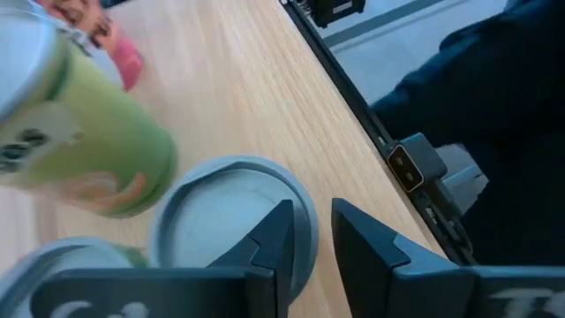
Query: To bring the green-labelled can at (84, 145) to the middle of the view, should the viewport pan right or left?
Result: left
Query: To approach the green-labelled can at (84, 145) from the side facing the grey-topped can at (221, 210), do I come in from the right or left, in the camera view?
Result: right
